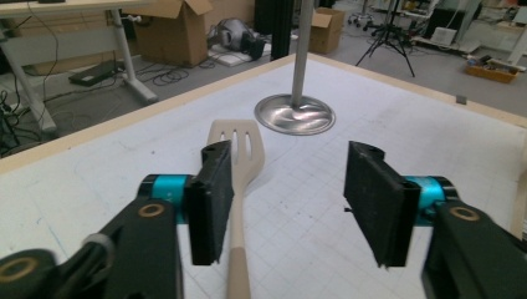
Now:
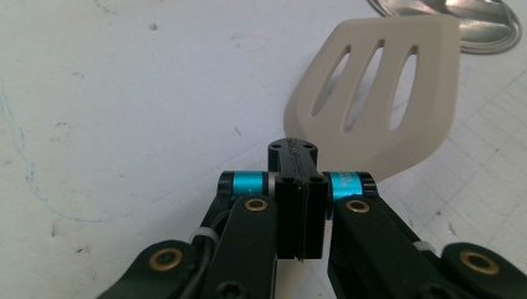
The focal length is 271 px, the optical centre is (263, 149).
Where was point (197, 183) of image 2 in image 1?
hidden
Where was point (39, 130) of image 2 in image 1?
[113, 201]
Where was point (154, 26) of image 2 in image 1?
[153, 152]
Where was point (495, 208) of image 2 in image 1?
[306, 196]
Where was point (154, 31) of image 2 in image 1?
[154, 154]
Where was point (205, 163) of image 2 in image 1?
hidden
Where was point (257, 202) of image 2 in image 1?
on the gripper
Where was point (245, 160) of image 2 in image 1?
hidden
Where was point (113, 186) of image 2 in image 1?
hidden
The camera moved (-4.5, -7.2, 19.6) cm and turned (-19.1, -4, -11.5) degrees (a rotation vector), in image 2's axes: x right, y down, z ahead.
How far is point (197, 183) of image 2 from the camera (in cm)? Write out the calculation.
Match in image 1: hidden, so can't triangulate
Estimated depth ~ 12.5 cm
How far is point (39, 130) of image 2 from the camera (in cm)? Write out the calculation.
Match in image 1: (113, 201)
Lens distortion: small
Without the rotation = (113, 201) rotated by (19.1, 4, 11.5) degrees = (137, 82)
Parallax in x = 137 - 39 = 98 px
Pixels from centre = 137 - 263 = -126 px
Depth = (focal length * move right - pixels from centre * move ahead) / parallax = (271 * (-4.5) - (-126) * 19.6) / 98 = (-1219.5 - (-2469.6)) / 98 = 1250.1 / 98 = 12.8 cm
